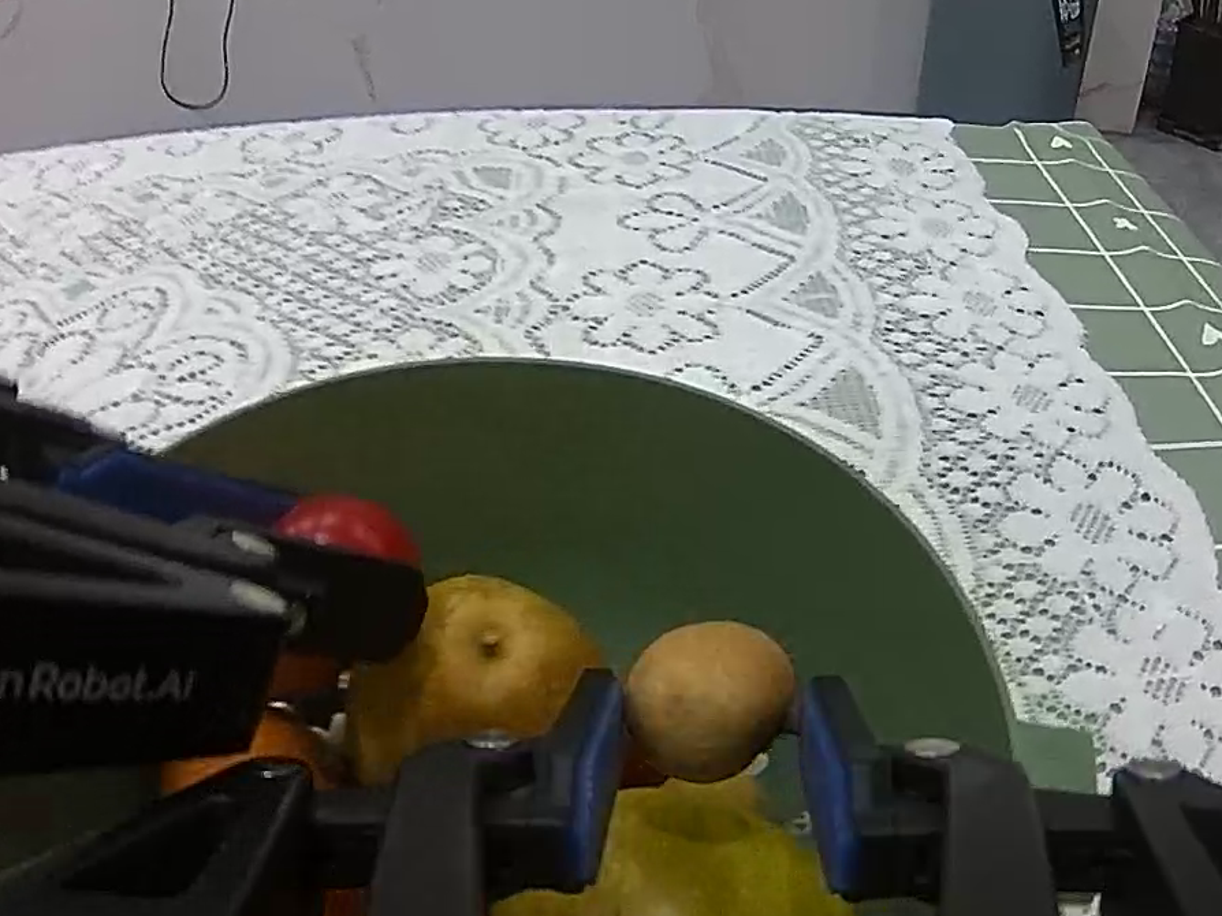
<question>Would getting the tan-brown round fruit @ (x=711, y=693) to the green bowl @ (x=643, y=502) involve moving it closer to the camera or farther from the camera?</question>
<answer>farther</answer>
<question>camera frame: the location of the large yellow fruit @ (x=498, y=656) relative to the green bowl @ (x=643, y=502), as left/right, up/down, forward/back distances? I need it in cm.</question>
<answer>left by 2.4, then down by 2.7, then back by 5.0</answer>
<question>Which way across the photo must the large yellow fruit @ (x=498, y=656) be dragged so that it reaches the tan-brown round fruit @ (x=711, y=693)? Answer right or left.</question>
<answer>right</answer>
<question>The gripper's maximum opening is 1 cm. Is the tan-brown round fruit @ (x=711, y=693) too wide to go between the fingers?</question>
<answer>Yes</answer>
<question>To put the green bowl @ (x=643, y=502) at the tan-brown round fruit @ (x=711, y=693), which way in the frame must it move? Answer with up or down.</question>
<answer>down</answer>
